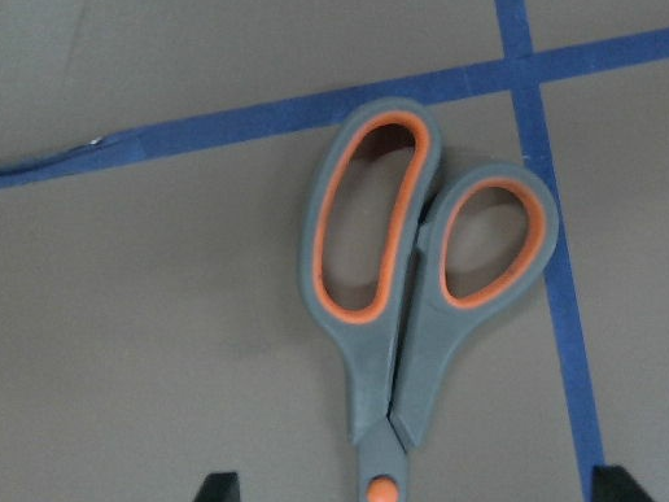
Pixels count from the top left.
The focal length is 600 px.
> From this vantage point, how far off is the point at [75, 219] in millimetres? Reply in plain English.
The camera sees the point at [75, 219] at a depth of 182 mm.
> Estimate the distance between the camera and the point at [472, 481]. Give it in millimetres. Reply in plain English.
The camera is separated from the point at [472, 481] by 195 mm.
> Tell me the distance from the viewpoint to the point at [245, 288]. Give it in millimetres. Reply in plain English.
The z-distance from the camera to the point at [245, 288] is 187 mm.
> How far apart are the point at [218, 130] and the point at [437, 467] in real space, point to point in millimetres? Reply in plain English.
The straight-line distance between the point at [218, 130] and the point at [437, 467] is 127 mm.
> Find out if the point at [405, 199] is farther than 78 mm from the camera
True or false?
True.
